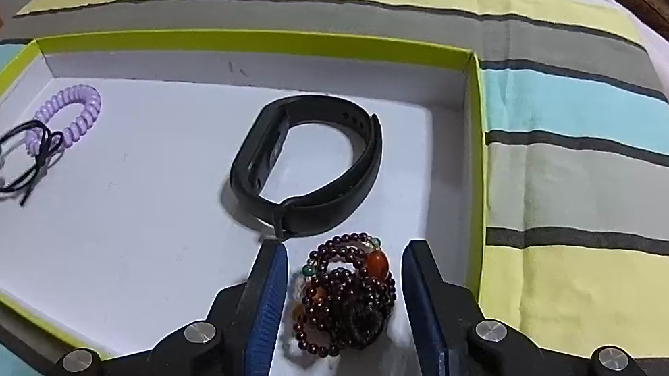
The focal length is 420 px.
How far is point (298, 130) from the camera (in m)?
0.190
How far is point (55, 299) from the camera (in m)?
0.137
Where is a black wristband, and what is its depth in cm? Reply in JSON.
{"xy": [323, 208], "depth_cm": 14.5}
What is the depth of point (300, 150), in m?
0.182
